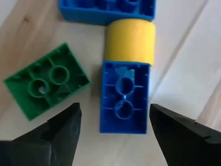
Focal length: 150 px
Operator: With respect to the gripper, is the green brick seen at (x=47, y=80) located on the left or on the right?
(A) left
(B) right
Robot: (A) left
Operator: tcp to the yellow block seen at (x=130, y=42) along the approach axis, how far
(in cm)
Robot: 0.9 cm.
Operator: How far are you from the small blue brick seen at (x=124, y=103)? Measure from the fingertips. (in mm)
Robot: 11 mm.
